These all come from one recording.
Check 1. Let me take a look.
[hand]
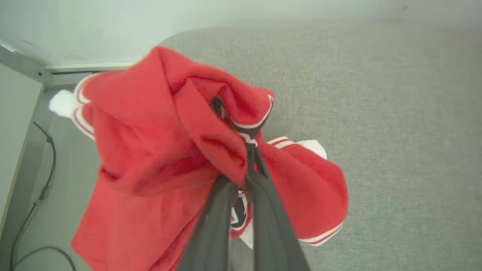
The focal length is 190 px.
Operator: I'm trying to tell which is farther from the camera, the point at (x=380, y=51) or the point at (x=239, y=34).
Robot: the point at (x=239, y=34)
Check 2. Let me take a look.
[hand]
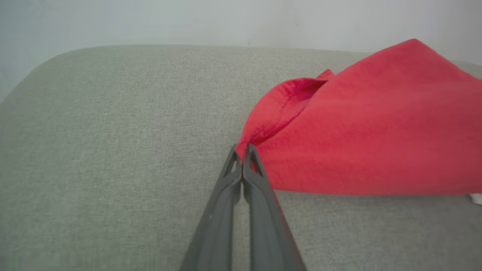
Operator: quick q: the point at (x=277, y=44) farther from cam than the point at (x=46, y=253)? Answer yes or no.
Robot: yes
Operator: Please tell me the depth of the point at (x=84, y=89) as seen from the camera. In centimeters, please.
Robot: 21.5 cm
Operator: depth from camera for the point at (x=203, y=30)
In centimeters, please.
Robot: 45.1 cm
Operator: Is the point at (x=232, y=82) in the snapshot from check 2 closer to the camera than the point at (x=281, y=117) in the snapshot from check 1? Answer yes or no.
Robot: no
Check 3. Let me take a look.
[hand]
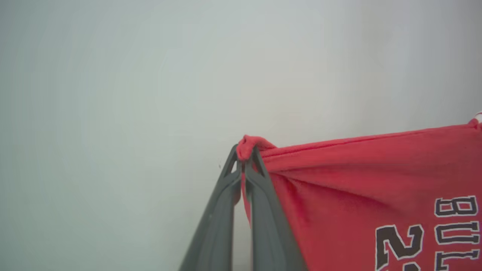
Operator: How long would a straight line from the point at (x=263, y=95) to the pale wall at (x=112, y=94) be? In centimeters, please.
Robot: 26.5 cm
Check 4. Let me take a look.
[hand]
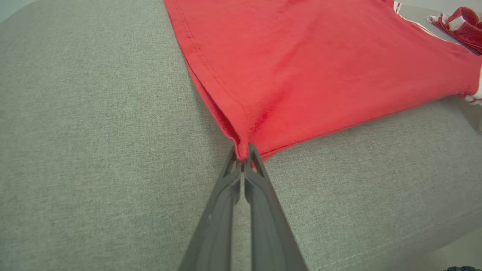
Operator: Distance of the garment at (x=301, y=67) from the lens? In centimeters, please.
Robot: 19.2 cm
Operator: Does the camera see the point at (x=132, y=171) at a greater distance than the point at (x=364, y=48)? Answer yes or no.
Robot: no
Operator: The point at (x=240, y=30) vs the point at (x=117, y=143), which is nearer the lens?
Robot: the point at (x=117, y=143)
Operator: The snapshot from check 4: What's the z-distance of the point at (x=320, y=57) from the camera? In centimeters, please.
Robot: 20.4 cm
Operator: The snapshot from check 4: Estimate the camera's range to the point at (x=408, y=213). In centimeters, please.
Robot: 14.0 cm
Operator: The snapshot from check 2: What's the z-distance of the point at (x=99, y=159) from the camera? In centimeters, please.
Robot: 15.5 cm
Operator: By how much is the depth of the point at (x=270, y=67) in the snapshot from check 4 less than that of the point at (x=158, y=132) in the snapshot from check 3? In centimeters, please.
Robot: 14.9 cm
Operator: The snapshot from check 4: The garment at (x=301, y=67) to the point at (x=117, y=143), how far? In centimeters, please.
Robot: 18.1 cm
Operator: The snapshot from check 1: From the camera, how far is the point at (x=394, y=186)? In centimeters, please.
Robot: 15.2 cm
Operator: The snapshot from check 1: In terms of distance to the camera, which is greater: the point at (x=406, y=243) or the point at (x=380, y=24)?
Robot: the point at (x=380, y=24)
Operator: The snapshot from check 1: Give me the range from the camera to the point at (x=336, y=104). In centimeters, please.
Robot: 18.1 cm
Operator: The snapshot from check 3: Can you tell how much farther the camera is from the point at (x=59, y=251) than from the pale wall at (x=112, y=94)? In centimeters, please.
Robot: 5.8 cm
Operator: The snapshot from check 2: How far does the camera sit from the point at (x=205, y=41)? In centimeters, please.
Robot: 47.0 cm
